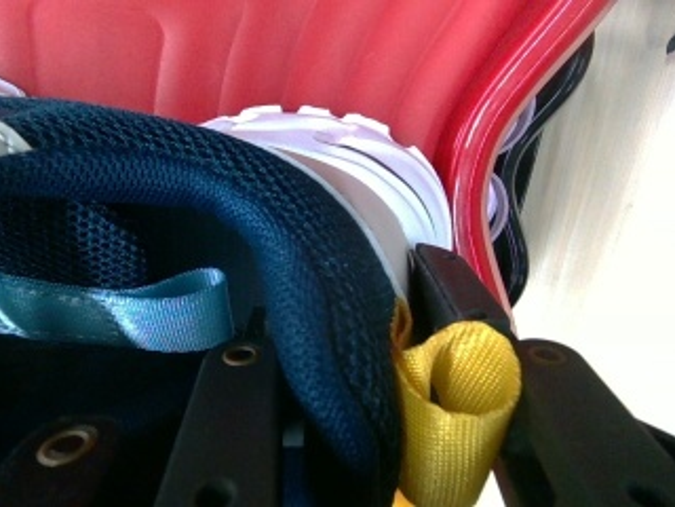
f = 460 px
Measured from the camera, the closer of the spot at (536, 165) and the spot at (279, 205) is the spot at (279, 205).
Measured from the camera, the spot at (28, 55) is 118 mm away.
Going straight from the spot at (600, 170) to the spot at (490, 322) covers 400 mm.
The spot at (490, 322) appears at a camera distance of 75 mm.
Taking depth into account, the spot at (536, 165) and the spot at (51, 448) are 443 mm apart.
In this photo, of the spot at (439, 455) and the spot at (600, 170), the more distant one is the spot at (600, 170).
